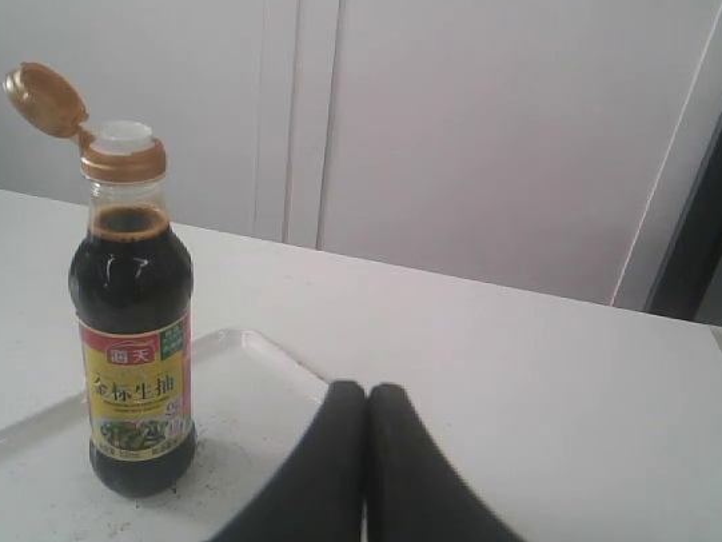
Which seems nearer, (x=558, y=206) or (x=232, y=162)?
(x=558, y=206)

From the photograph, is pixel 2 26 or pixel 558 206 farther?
pixel 2 26

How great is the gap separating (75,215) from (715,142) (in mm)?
878

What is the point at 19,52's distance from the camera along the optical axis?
1.173 metres

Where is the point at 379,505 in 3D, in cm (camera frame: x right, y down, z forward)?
(0.2, 3.0, 8.5)

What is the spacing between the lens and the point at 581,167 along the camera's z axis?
1035 millimetres

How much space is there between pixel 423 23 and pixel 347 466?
100.2 centimetres

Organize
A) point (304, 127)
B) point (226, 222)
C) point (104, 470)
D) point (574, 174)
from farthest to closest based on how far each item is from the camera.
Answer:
point (226, 222), point (304, 127), point (574, 174), point (104, 470)

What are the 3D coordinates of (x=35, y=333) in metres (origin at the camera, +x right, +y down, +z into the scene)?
(-0.273, 0.052, 0.559)

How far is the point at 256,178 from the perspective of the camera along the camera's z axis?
119.4cm

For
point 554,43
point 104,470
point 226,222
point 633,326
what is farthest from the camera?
point 226,222

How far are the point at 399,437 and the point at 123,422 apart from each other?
33.5 centimetres

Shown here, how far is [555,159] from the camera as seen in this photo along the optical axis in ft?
3.408

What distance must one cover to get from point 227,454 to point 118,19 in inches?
35.42

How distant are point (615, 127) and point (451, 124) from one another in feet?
0.813

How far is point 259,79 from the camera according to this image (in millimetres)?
1105

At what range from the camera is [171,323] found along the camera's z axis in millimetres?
371

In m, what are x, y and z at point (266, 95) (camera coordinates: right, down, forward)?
(-0.161, -0.299, 1.116)

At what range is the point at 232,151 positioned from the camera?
1.179 meters

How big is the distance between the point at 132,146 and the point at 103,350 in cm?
11.6

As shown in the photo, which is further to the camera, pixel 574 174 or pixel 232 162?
pixel 232 162

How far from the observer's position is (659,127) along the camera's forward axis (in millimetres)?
981

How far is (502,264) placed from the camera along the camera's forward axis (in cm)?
115.0
